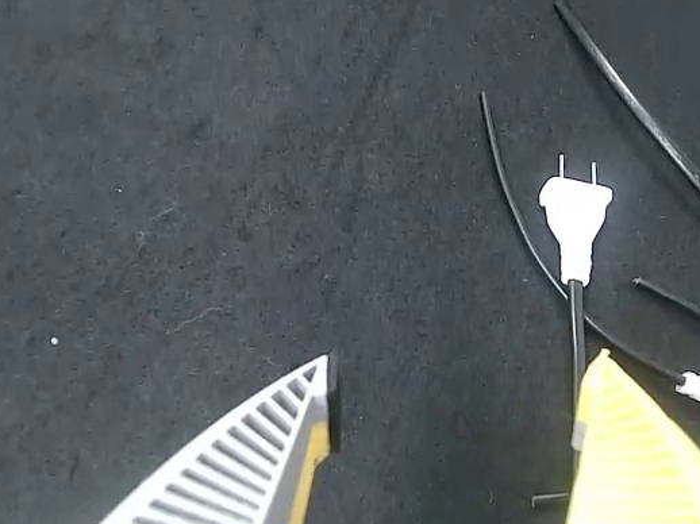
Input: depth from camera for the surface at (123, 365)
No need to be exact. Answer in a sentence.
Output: That's 193 millimetres.
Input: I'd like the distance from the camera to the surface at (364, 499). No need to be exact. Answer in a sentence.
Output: I'd say 184 millimetres.
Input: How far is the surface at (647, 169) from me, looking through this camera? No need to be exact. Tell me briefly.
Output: Roughly 239 millimetres from the viewpoint.
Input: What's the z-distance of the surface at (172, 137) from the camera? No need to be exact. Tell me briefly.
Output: Close to 225 millimetres.
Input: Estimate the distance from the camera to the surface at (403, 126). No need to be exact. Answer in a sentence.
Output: The camera is 236 millimetres from the surface at (403, 126).
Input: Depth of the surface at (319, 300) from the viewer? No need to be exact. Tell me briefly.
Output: Estimated at 207 millimetres.
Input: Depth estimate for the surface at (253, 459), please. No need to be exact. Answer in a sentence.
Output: Its depth is about 98 millimetres.
